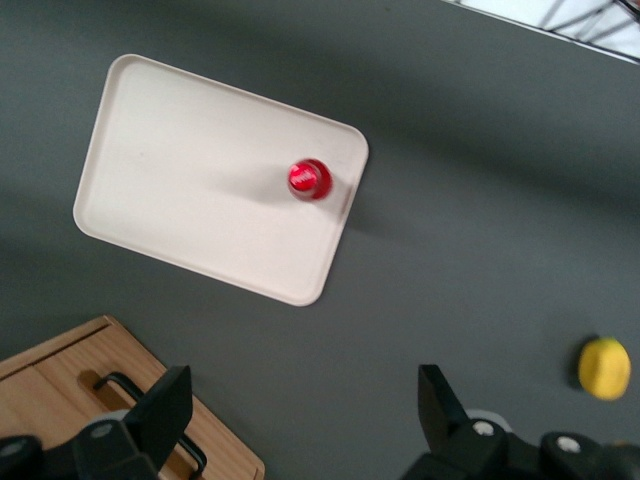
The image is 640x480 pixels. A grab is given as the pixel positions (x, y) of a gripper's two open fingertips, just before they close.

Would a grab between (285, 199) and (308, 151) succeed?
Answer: Yes

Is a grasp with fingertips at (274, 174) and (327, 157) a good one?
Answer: Yes

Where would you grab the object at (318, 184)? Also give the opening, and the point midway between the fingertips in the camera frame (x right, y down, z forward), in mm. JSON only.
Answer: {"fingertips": [[301, 203], [309, 153]], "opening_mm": 54, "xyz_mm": [-20, -66, 410]}

